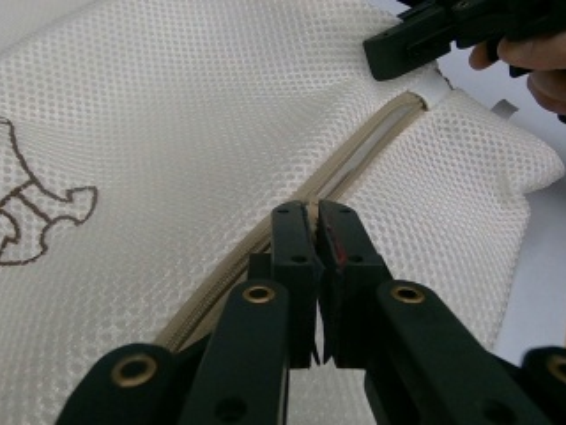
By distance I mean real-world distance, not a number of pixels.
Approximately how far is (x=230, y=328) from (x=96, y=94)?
0.622 feet

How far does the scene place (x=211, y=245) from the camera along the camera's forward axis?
135 mm

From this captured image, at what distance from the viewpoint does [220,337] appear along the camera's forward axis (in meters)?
0.063

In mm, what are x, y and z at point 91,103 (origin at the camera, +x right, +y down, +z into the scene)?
(-104, -59, 204)

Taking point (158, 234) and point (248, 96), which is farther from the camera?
point (248, 96)

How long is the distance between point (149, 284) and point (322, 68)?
0.156 meters

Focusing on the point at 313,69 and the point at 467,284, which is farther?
the point at 313,69

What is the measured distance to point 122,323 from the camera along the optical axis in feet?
0.361

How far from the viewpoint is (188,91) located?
22.2 cm

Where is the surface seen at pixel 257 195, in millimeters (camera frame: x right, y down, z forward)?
(-11, -7, 157)

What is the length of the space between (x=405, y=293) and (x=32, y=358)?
107mm

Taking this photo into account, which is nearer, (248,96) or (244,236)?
(244,236)

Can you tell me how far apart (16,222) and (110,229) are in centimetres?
4.0

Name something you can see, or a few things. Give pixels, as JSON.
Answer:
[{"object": "tan zipper", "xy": [358, 154]}]

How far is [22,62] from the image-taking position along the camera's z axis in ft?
0.636

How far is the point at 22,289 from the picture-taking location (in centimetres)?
14.0

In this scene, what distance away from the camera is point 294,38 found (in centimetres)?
22.0

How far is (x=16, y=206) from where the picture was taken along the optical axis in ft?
0.537
